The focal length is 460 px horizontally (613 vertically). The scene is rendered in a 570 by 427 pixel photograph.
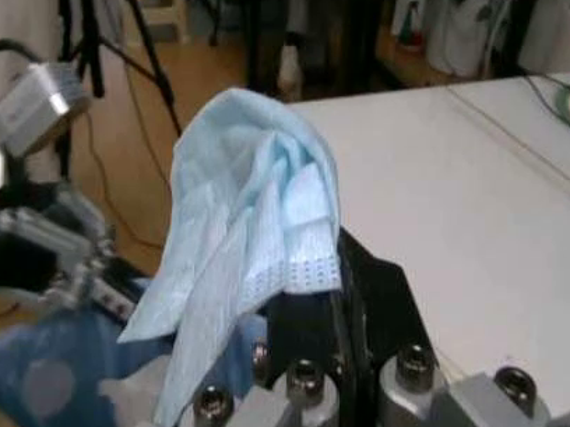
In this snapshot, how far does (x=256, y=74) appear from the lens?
90.48 inches

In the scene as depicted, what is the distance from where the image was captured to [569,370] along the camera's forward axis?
15.77 inches

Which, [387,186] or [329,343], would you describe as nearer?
[329,343]

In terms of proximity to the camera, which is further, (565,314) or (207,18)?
(207,18)

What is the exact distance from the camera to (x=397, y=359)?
8.8 centimetres

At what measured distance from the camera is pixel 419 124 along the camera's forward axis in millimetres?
676

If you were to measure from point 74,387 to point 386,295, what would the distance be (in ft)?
0.844

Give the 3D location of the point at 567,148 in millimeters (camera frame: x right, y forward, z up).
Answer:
(413, 668, 70)

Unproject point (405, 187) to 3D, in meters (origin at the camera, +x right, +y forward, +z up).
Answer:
(0.149, 0.564, 0.023)

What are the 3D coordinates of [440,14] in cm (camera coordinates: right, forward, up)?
(93.4, 278.8, 89.1)

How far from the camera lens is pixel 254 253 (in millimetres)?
119

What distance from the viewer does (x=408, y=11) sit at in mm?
2964

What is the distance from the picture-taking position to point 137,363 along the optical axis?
301mm

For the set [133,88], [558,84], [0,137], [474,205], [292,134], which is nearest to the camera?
[292,134]

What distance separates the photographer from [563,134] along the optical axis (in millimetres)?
698

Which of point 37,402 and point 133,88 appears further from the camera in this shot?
point 133,88

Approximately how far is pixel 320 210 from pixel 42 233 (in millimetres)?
189

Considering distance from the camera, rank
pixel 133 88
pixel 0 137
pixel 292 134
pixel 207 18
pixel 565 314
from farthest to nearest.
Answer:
pixel 207 18 → pixel 133 88 → pixel 565 314 → pixel 0 137 → pixel 292 134

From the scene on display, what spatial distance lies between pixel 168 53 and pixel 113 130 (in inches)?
28.06

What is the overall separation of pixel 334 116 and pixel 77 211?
44.1cm

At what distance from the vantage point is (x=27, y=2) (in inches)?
38.01

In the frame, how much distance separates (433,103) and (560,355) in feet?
1.258

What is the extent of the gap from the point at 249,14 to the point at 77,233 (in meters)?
2.062
